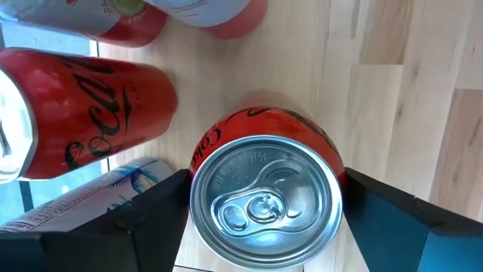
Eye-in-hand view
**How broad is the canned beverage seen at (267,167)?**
Looks like 6.0 centimetres.

